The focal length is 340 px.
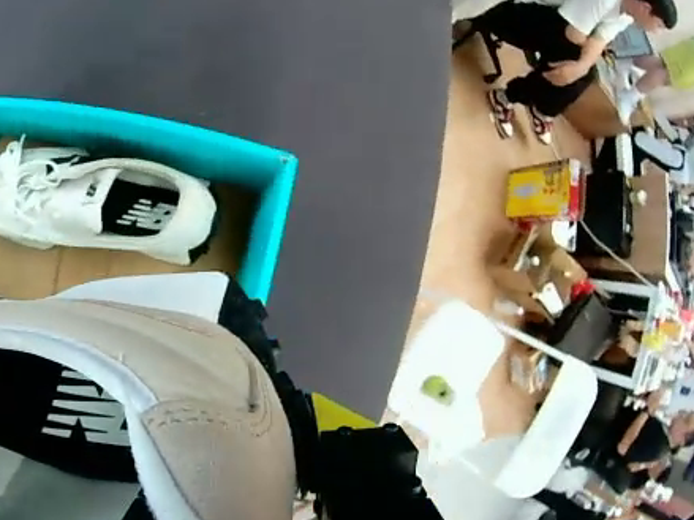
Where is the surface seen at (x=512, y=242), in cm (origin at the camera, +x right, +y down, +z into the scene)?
(82.7, -8.7, 150.9)

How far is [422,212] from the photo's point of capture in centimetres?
45.3

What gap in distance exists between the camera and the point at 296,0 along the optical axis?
36.8 cm

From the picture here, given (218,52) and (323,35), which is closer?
(218,52)

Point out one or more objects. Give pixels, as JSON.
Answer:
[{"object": "shoe", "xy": [65, 419]}]

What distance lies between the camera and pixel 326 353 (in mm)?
408

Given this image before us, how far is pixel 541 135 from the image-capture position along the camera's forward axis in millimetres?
1522

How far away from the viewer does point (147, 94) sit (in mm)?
303

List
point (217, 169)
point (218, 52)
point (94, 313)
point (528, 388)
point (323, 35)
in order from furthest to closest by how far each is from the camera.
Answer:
point (528, 388) → point (323, 35) → point (218, 52) → point (217, 169) → point (94, 313)

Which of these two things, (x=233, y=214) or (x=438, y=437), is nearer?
(x=233, y=214)

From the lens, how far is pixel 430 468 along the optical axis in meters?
1.51

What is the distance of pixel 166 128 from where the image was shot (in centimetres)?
20.0

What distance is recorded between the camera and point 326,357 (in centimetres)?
40.8

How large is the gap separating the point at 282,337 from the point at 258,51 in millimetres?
359

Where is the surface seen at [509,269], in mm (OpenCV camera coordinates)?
(747, 38, 1398)

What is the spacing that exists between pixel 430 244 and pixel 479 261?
321 millimetres

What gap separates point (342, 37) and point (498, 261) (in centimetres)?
136.0

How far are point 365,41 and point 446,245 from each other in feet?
3.64
